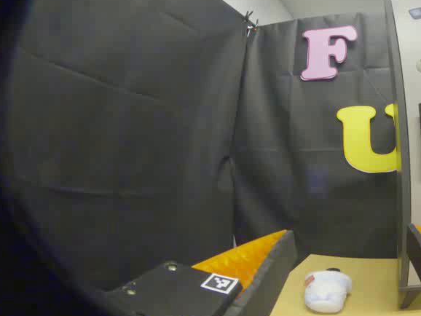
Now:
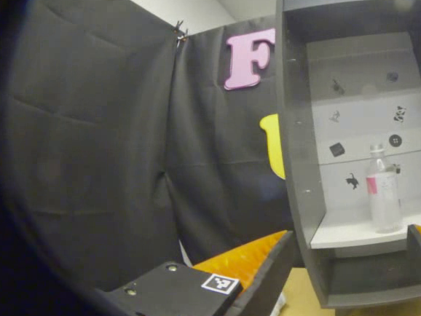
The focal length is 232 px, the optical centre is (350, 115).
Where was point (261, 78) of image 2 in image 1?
[338, 71]
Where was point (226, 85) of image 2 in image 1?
[303, 76]
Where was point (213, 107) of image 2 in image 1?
[287, 95]
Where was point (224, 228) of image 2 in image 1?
[285, 217]
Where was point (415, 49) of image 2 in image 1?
out of view
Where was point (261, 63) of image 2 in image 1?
[339, 58]
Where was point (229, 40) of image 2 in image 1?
[305, 33]
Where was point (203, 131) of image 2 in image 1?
[277, 118]
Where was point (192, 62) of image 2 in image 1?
[265, 51]
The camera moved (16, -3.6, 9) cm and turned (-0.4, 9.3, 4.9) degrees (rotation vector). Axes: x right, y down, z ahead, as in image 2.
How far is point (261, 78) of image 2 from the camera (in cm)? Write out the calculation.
Match in image 1: (338, 71)
Lens distortion: too large to triangulate
Depth by eye ≈ 102.4 cm
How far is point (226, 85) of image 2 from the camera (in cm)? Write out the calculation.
Match in image 1: (303, 76)
Lens distortion: too large to triangulate
Depth by eye ≈ 100.4 cm
